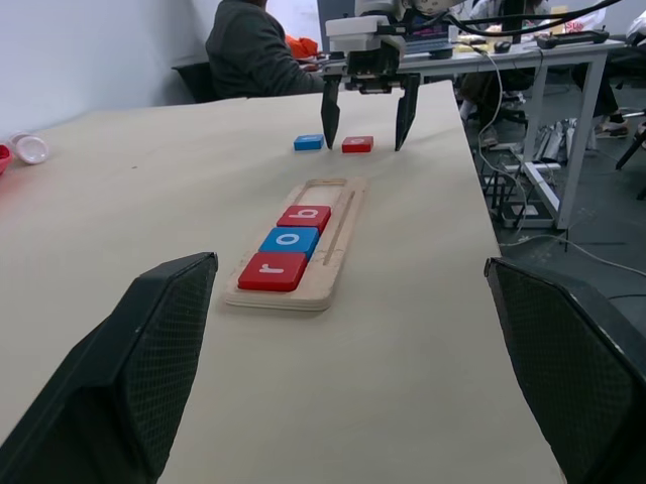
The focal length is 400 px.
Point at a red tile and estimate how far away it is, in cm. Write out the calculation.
Position in the image: (273, 271)
Edges: (245, 271), (303, 273)
Size in the image = √((303 − 245)² + (273 − 271)²) = 58 px
True size ≈ 3.0 cm
Distance from the camera = focal length × true size ÷ size in the image = 400 × 3.0 ÷ 58 = 20.7 cm
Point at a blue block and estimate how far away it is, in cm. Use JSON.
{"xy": [284, 239], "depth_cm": 23.1}
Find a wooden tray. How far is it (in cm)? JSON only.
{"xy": [339, 194], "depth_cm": 29.5}
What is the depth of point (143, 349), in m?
0.061
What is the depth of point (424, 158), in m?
0.356
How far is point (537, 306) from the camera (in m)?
0.077
